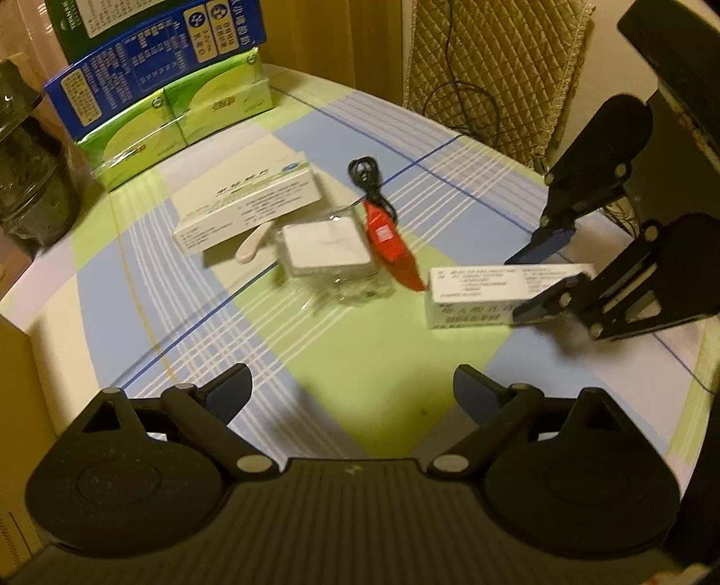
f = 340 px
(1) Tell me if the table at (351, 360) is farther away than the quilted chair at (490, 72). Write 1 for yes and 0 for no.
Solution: 0
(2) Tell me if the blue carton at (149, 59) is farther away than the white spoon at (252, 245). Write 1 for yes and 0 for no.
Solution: 1
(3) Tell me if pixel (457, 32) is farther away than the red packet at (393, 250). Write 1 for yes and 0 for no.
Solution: 1
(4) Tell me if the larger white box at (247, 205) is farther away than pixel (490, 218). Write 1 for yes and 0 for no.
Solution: 0
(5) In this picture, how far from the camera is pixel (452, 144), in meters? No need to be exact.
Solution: about 0.35 meters
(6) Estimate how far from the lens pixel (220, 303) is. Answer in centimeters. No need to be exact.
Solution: about 26 centimeters
